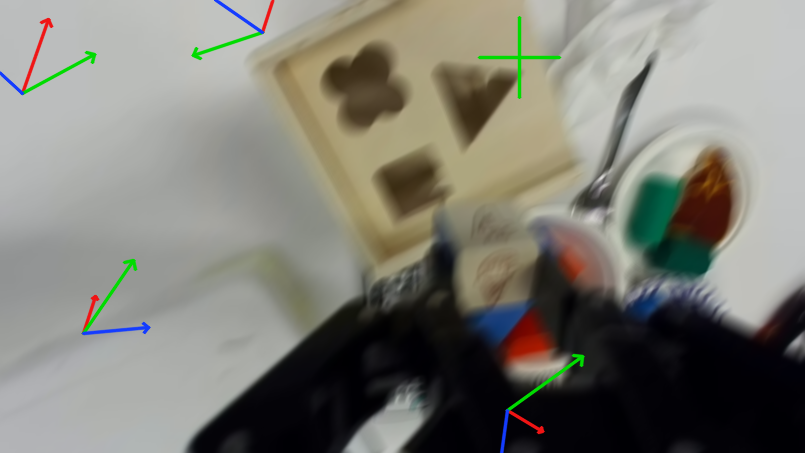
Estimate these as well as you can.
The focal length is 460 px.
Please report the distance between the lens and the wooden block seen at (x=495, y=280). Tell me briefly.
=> The estimated depth of the wooden block seen at (x=495, y=280) from the camera is 15.8 cm.
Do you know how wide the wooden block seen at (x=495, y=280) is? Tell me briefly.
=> The estimated width of the wooden block seen at (x=495, y=280) is 3.0 cm.
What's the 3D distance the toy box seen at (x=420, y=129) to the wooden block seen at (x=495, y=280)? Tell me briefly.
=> The toy box seen at (x=420, y=129) and the wooden block seen at (x=495, y=280) are 13.2 cm apart.
